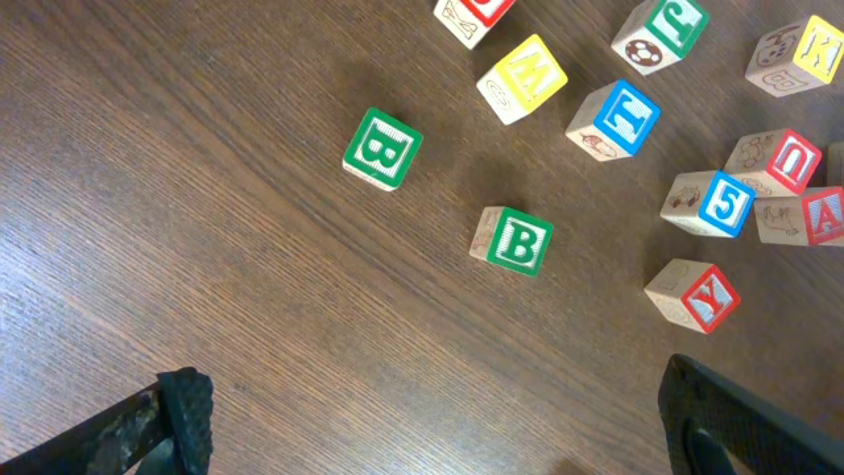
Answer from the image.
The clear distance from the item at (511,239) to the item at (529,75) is 4.6 cm.
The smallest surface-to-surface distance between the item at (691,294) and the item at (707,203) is 1.5 cm.
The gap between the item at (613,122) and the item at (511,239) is 5.3 cm.
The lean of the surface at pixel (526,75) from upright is 87°.
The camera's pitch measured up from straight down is 10°.
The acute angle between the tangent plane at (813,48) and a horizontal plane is 1°.
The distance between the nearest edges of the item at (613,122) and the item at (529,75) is 2.2 cm.
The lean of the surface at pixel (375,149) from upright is 88°.
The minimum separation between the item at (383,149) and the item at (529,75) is 4.8 cm.
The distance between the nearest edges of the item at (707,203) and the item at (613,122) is 4.4 cm.
